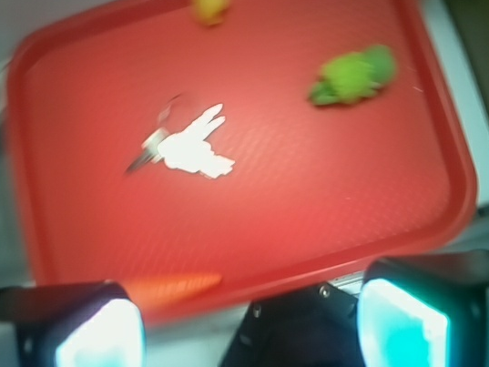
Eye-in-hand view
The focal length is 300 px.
Input: How wide is the green animal where the fingers would close on it?
Output: About 4.1 centimetres.
Input: How long is the green animal, as best you can tell?
Output: 7.7 centimetres, roughly.
Input: Quick one: depth of the green animal?
Output: Roughly 25.1 centimetres from the viewpoint.
Input: Camera-to-pebbled red tray range?
Output: Roughly 27.5 centimetres.
Input: Could you work out the distance between the pebbled red tray @ (332, 188) and the green animal @ (352, 76)?
Output: That's roughly 9.8 centimetres.
